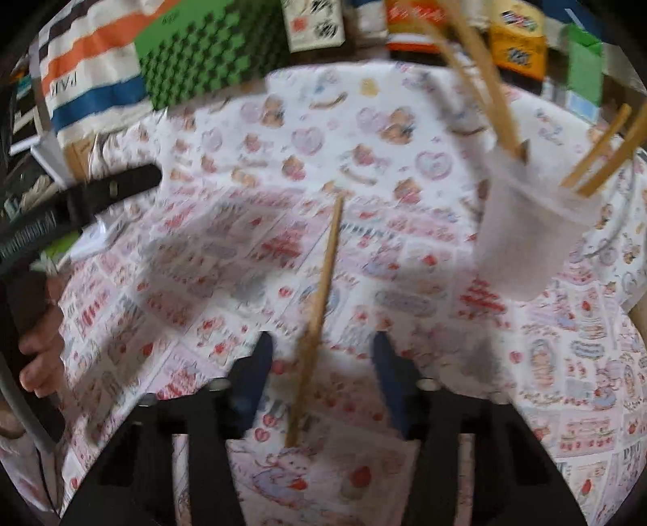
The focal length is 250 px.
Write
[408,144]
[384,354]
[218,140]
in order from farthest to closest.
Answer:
[218,140]
[408,144]
[384,354]

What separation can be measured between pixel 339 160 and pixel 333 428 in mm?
241

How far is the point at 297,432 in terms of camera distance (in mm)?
115

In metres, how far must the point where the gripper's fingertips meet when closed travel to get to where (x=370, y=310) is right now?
0.049

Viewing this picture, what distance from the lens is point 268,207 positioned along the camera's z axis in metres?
0.270

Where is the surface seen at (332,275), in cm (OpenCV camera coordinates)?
(0.6, 0.2, 19.2)

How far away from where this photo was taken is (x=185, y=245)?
24.1 centimetres

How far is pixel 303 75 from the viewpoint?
180mm

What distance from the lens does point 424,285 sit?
0.577 ft

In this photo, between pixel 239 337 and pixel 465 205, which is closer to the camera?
pixel 239 337

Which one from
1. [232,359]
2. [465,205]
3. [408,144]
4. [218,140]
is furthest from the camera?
[218,140]

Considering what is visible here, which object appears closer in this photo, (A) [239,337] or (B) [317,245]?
(A) [239,337]

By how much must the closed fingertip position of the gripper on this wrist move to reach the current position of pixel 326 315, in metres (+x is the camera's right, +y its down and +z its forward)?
(0.000, -0.008, 0.038)

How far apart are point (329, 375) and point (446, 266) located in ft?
0.417

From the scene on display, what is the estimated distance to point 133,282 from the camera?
21.0 centimetres

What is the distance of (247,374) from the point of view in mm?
84

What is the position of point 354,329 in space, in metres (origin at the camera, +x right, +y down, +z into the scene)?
(0.020, 0.037, 0.158)

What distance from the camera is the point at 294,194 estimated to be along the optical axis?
0.932 feet

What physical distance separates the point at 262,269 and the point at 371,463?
165 millimetres

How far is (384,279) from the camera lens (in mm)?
184

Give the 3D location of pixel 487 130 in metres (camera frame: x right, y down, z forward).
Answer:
(0.147, -0.127, 0.159)

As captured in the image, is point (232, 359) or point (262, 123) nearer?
point (232, 359)

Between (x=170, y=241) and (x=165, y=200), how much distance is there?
15.7cm

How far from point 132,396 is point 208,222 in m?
0.206

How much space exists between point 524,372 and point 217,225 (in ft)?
1.034

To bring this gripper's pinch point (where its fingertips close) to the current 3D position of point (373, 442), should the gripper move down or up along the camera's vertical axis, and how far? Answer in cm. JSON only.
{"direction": "down", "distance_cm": 5.3}

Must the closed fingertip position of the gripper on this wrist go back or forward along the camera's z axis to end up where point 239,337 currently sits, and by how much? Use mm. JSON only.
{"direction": "forward", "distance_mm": 31}
